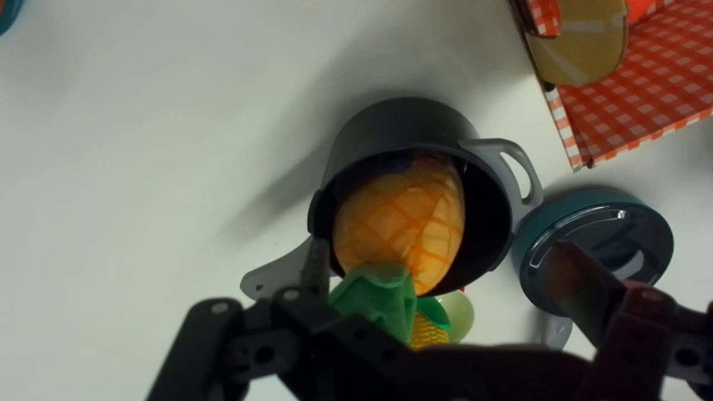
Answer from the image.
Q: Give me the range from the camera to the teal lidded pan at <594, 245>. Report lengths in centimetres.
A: 30.5 cm
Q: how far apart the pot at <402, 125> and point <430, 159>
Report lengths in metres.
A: 0.033 m
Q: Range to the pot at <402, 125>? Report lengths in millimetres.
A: 222 mm
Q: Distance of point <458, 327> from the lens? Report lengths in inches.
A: 13.0 in
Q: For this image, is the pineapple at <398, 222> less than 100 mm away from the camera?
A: No
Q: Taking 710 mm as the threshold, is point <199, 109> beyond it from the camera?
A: No
